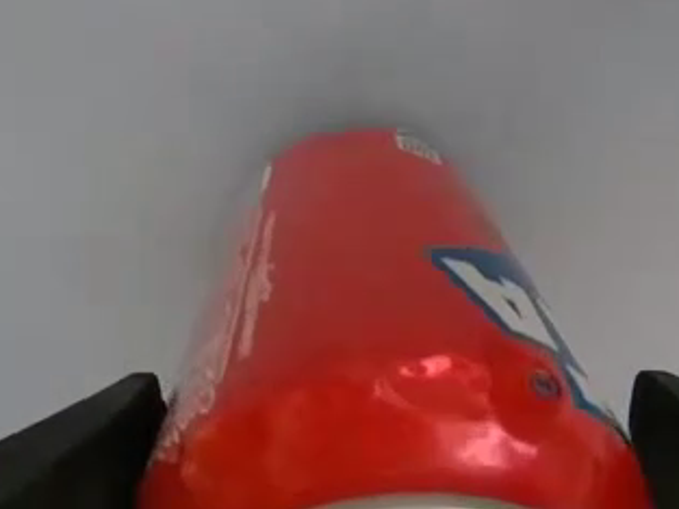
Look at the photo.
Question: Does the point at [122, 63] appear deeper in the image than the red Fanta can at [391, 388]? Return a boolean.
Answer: True

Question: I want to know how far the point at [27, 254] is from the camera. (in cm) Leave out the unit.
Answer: 16.6

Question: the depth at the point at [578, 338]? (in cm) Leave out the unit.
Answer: 18.8

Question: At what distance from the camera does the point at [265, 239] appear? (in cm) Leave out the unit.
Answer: 11.7

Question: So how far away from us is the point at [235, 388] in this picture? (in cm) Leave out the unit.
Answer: 7.9

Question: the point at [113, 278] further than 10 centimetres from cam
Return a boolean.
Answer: True

